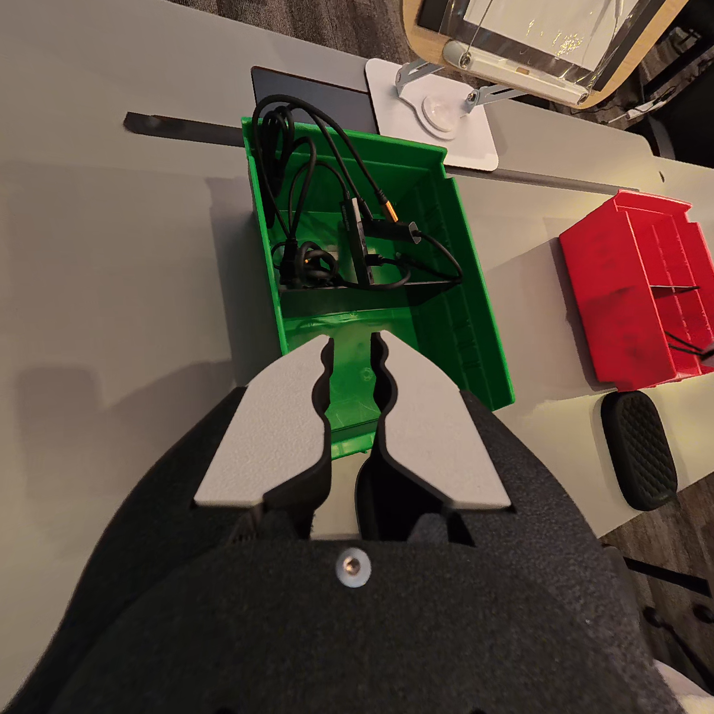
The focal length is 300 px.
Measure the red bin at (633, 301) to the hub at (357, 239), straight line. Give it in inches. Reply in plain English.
approx 16.6 inches
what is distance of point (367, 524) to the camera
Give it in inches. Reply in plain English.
I'd say 12.2 inches.
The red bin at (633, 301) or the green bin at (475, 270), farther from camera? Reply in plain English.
My answer is the red bin.
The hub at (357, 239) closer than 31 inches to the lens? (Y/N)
Y.
